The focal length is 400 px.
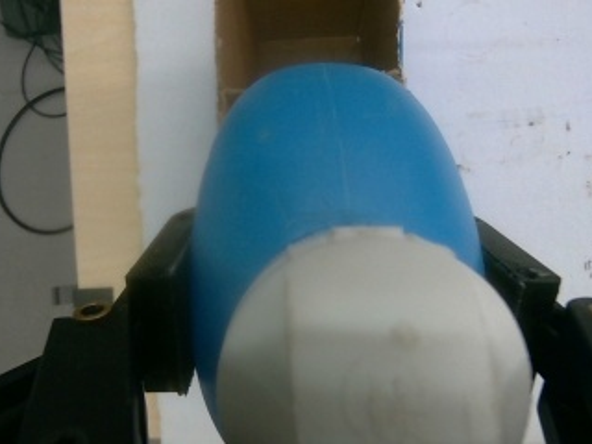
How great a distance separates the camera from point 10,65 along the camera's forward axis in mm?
1108

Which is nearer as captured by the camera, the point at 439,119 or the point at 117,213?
the point at 439,119

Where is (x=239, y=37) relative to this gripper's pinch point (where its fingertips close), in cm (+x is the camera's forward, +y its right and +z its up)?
(16.4, -4.5, 13.6)

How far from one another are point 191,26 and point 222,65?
20.9 cm

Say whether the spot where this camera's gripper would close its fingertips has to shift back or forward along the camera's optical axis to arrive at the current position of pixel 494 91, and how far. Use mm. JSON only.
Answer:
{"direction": "forward", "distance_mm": 254}

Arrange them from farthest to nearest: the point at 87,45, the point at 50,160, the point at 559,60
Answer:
the point at 50,160, the point at 87,45, the point at 559,60

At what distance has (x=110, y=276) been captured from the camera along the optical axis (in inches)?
16.35

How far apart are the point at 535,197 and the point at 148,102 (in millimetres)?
376

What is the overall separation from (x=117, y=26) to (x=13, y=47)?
98.1 cm

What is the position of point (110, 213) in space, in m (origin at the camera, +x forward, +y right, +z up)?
(0.412, -0.194, 0.009)

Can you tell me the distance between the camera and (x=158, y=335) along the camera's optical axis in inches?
2.97

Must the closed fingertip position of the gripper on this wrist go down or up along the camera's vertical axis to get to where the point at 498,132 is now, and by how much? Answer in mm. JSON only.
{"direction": "up", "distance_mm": 89}

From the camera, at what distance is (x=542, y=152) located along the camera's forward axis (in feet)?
1.201

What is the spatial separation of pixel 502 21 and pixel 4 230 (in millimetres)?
1295

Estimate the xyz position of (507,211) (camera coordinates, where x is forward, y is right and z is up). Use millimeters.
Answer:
(368, 191, 9)

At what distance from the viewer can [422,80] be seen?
372mm

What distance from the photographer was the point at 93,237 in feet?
1.363

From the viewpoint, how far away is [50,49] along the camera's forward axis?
1.099m

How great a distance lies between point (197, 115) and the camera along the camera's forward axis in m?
0.390

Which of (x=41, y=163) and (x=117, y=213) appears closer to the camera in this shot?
(x=117, y=213)

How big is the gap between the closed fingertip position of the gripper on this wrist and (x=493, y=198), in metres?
0.309

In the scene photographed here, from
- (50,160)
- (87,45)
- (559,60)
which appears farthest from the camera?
(50,160)

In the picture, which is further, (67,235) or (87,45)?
(67,235)

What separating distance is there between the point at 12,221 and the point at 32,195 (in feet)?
0.316

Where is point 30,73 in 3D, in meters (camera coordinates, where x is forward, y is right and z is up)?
(1.104, -0.752, 0.422)

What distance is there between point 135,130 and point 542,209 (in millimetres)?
395

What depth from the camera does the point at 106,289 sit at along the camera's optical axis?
41.2cm
